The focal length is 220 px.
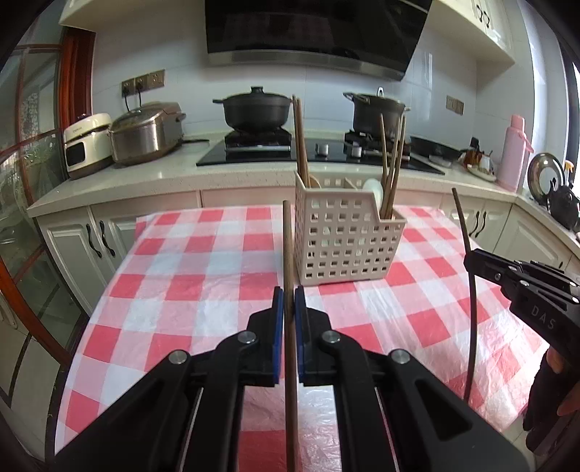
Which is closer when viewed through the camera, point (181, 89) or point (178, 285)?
point (178, 285)

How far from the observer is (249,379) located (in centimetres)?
6.1

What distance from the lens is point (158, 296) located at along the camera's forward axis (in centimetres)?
28.5

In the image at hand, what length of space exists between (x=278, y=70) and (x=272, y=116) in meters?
0.423

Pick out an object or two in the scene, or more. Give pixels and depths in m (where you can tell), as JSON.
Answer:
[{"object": "brown chopstick", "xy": [287, 247], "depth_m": 0.151}, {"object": "white perforated utensil basket", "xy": [344, 243], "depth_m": 0.282}, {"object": "pink flask", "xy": [513, 153]}]

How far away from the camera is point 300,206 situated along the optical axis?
270 mm

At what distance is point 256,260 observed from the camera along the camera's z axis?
36.9cm

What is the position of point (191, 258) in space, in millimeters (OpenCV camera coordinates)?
(-171, 34, 367)

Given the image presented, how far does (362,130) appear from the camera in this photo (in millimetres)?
726

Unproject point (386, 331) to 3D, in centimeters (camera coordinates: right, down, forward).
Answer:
(12.4, 11.8, 24.9)

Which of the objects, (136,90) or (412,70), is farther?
(412,70)

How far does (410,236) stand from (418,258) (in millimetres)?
86

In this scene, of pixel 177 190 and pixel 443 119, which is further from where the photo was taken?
pixel 443 119

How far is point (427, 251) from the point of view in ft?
1.307

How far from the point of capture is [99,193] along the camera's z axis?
1.442 feet

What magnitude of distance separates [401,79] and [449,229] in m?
0.825

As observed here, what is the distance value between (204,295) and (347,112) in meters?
1.057

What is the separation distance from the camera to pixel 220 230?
448 millimetres
